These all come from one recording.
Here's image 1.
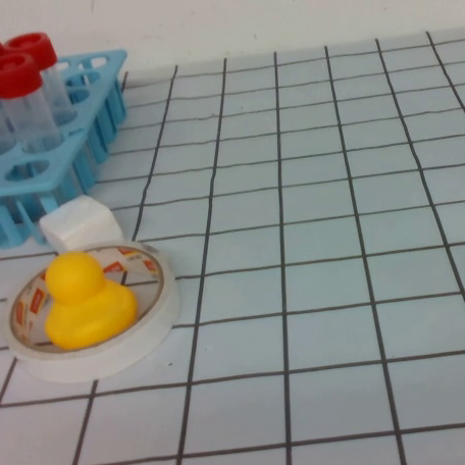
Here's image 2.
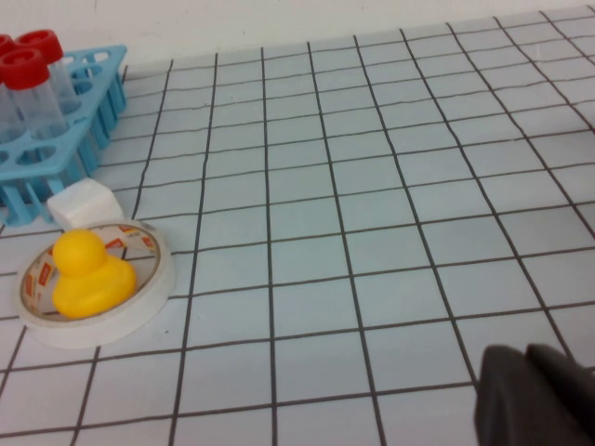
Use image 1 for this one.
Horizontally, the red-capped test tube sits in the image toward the left.
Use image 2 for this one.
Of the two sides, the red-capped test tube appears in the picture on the left.
